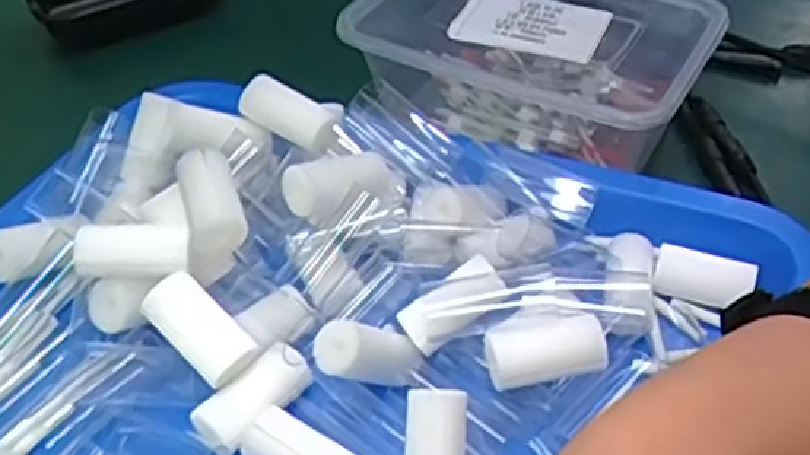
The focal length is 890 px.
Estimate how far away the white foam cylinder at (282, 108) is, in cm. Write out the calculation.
Endpoints: (243, 88), (335, 139)
Physical size: about 4.5 cm
Size in pixels = sqrt((335 - 243)^2 + (139 - 88)^2) = 105 px
Depth = focal length * physical size / size in pixels = 890 * 4.5 / 105 = 38.1 cm
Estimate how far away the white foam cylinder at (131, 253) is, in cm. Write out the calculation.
Endpoints: (73, 250), (187, 250)
Physical size: about 4.2 cm
Size in pixels = 187 - 73 = 114 px
Depth = focal length * physical size / size in pixels = 890 * 4.2 / 114 = 32.8 cm
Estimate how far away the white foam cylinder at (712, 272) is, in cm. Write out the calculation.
Endpoints: (655, 264), (754, 289)
Physical size: about 4.3 cm
Size in pixels = sqrt((754 - 655)^2 + (289 - 264)^2) = 102 px
Depth = focal length * physical size / size in pixels = 890 * 4.3 / 102 = 37.5 cm
